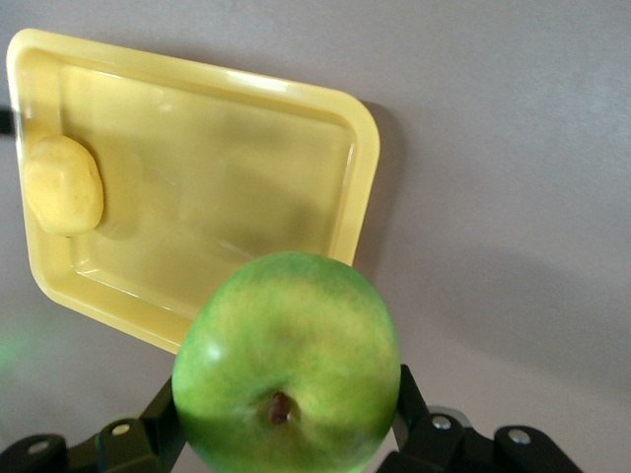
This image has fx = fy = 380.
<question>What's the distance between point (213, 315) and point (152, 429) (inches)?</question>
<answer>About 1.5 inches</answer>
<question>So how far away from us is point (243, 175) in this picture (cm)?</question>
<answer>About 31.3 centimetres</answer>
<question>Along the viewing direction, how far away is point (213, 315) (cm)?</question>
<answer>About 12.0 centimetres</answer>
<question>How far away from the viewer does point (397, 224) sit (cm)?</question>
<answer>About 28.6 centimetres</answer>
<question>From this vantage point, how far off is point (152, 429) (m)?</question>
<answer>About 0.115 metres</answer>
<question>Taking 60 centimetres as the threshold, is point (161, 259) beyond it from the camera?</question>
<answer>No</answer>
